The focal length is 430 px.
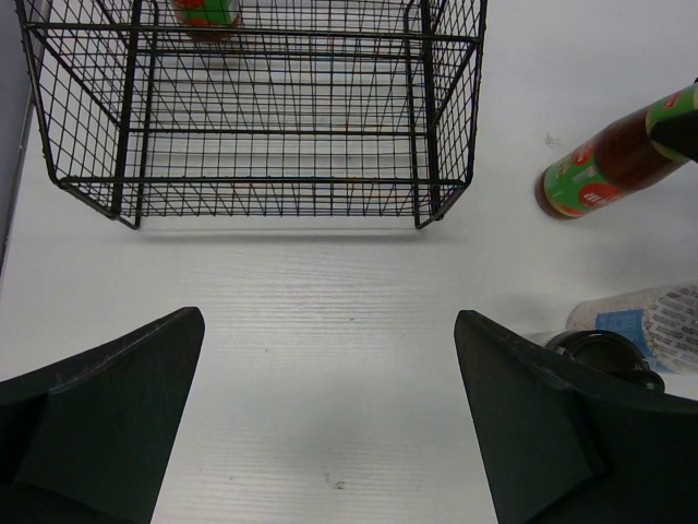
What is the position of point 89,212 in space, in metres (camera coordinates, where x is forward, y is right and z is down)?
(0.369, -0.222, -0.049)

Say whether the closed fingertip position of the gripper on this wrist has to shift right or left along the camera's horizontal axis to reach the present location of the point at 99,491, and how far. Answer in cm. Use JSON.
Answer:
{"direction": "left", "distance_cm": 4.7}

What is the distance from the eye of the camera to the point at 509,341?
10.9cm

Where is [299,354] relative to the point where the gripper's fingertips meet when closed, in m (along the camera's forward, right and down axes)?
(0.201, -0.031, 0.053)

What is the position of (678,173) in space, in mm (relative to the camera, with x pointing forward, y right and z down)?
(394, 313, -90)

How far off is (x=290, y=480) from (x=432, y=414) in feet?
0.41

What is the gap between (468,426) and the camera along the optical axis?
0.34 m

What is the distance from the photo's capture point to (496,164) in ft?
1.28

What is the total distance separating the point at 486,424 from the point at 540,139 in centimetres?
35.5

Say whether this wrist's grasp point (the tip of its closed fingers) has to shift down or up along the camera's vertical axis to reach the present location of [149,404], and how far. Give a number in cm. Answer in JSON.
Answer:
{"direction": "down", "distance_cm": 1.9}

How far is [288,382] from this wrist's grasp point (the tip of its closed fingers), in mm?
214

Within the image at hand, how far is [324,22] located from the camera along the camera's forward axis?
0.41m

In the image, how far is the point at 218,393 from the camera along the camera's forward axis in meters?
0.34

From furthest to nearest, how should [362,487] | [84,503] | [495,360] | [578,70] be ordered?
[578,70]
[362,487]
[495,360]
[84,503]

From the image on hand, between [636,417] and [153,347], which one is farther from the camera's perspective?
[153,347]

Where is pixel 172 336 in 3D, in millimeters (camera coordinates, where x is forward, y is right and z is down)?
(126, -51, 20)

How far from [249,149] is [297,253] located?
0.348ft

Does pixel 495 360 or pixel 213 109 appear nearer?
pixel 495 360

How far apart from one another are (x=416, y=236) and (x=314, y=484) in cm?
21.9

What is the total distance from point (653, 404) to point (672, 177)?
0.43m

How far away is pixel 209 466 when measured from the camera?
33.0cm

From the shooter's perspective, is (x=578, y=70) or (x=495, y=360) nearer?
(x=495, y=360)

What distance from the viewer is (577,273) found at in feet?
1.22

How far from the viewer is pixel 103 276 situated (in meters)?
0.36

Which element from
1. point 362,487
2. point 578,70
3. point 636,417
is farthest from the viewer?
point 578,70

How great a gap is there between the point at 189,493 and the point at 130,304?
0.16 metres

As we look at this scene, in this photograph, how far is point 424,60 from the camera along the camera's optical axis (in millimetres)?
399
